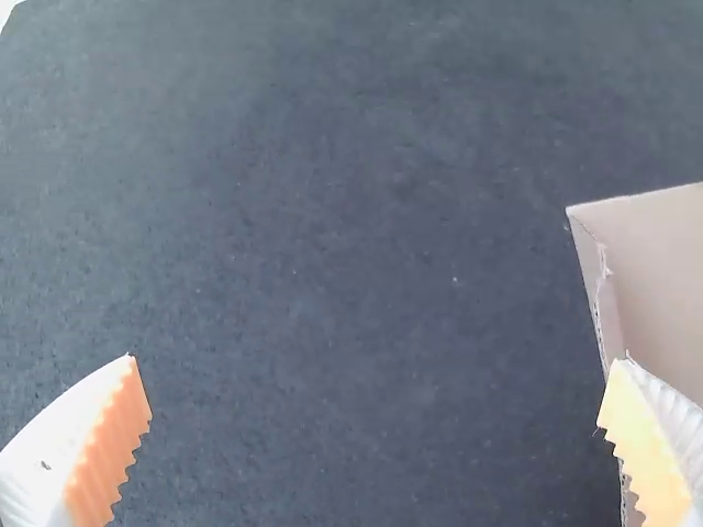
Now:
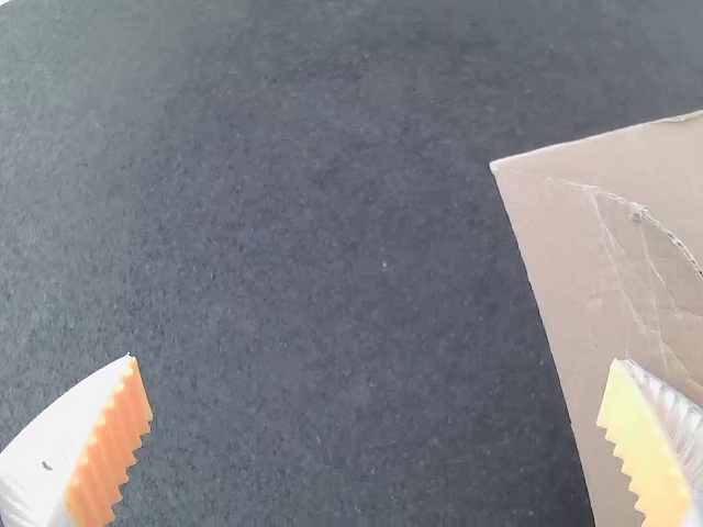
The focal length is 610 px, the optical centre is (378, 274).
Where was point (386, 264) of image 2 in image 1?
[456, 278]
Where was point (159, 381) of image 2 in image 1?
[237, 366]
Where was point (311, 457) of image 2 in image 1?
[376, 447]
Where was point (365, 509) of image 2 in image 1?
[420, 499]
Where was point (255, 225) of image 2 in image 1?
[338, 229]
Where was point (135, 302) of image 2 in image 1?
[219, 288]
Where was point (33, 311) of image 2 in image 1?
[110, 287]
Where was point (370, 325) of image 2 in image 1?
[440, 333]
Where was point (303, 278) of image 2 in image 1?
[381, 284]
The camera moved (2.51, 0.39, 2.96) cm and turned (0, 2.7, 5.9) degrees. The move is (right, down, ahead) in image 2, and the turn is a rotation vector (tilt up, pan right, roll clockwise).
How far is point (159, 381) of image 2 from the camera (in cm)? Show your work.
Match in image 1: (237, 366)
Lens distortion: too large to triangulate
Estimated depth ≈ 28.4 cm
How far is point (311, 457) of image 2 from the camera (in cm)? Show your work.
Match in image 1: (376, 447)
Lens distortion: too large to triangulate
Estimated depth ≈ 26.7 cm
